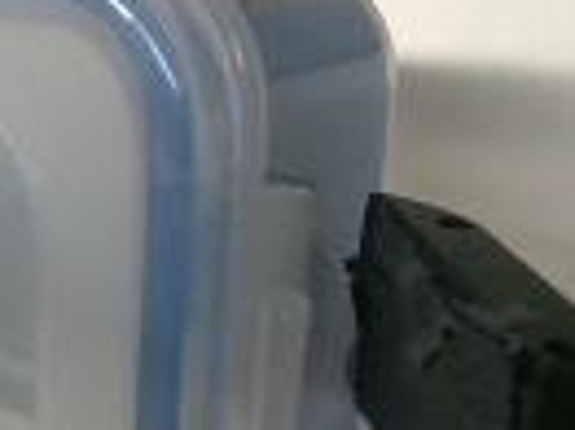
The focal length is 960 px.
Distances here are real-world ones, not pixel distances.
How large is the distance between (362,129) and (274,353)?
0.141ft

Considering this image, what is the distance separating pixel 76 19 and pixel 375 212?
3.8cm

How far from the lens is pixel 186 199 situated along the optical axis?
80 mm

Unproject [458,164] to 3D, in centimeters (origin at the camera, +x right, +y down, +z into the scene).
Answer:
(2.9, -0.9, 18.4)

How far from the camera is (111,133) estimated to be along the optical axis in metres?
0.08

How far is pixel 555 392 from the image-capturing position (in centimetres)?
7.7

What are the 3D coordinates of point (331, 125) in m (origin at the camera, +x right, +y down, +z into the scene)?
(0.004, -0.010, 0.114)

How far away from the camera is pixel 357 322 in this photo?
110 mm

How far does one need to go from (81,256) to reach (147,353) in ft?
0.04

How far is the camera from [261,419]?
0.299 feet

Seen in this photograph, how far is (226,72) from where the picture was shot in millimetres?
81

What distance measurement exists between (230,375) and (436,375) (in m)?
0.02

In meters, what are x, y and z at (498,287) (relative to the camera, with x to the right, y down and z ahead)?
(0.017, 0.006, 0.086)

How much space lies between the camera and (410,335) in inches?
3.74

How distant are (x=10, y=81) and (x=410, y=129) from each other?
115 millimetres

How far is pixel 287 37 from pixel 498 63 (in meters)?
0.10

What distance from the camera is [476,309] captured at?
8.4cm

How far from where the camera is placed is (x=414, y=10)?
0.668ft
